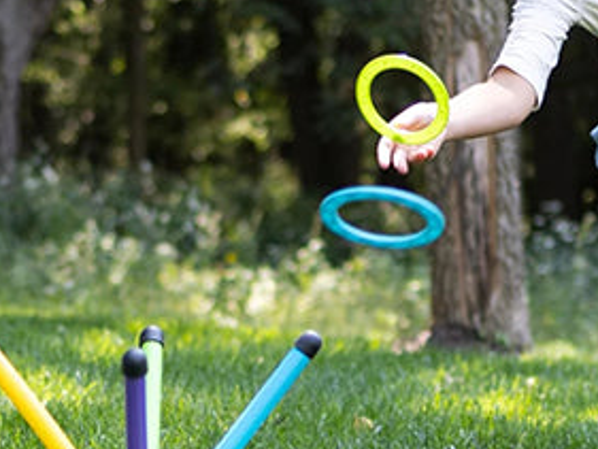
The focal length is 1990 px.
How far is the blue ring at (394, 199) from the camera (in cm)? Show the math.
Opposite edges: (319, 206), (444, 227)
Real size ~ 22.6 cm
Size in pixels = sqrt((444 - 319)**2 + (227 - 206)**2) = 127 px
Distance = focal length * real size / size in pixels = 1990 * 22.6 / 127 = 354.1 cm
